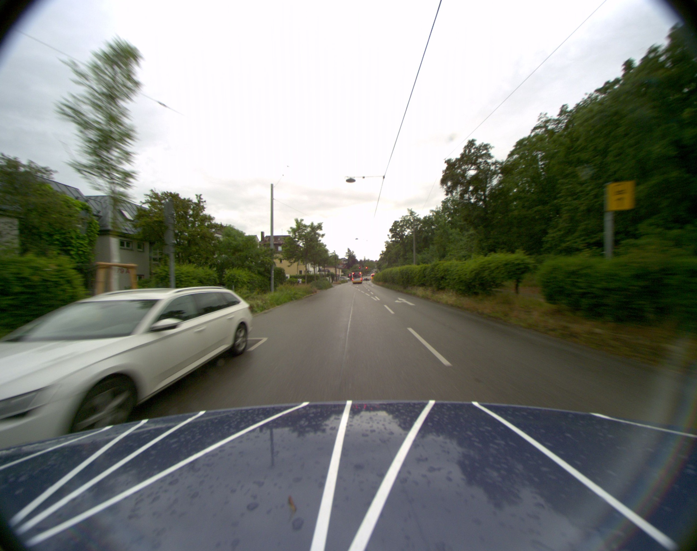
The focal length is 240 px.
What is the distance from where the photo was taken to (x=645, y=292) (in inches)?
176

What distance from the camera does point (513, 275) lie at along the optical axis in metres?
8.03

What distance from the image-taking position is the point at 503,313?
28.0ft

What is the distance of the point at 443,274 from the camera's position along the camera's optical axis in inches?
563

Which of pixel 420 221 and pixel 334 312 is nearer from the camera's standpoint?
pixel 334 312

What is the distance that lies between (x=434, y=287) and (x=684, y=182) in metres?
10.8

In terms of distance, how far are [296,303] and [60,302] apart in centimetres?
1042

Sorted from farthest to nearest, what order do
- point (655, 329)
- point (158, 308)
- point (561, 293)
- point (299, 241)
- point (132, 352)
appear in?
point (299, 241)
point (561, 293)
point (655, 329)
point (158, 308)
point (132, 352)

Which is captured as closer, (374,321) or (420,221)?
(374,321)

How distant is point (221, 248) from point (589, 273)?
23.4 meters

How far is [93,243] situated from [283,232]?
5040 centimetres

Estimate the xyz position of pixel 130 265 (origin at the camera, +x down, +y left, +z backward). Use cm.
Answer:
(-113, 1883, -2101)

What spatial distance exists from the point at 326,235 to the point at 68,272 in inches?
804

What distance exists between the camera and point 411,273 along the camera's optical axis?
21.9 m

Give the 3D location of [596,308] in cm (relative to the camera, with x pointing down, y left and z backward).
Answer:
(67, -552, -549)

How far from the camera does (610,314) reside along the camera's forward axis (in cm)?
518

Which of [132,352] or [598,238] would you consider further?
[598,238]

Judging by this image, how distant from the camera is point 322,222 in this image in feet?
85.0

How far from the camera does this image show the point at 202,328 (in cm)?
404

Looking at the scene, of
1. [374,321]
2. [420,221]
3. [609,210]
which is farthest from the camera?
[420,221]

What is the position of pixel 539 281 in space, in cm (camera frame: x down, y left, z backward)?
(10, -533, -690)

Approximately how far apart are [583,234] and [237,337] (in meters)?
17.3

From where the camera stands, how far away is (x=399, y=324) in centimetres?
845
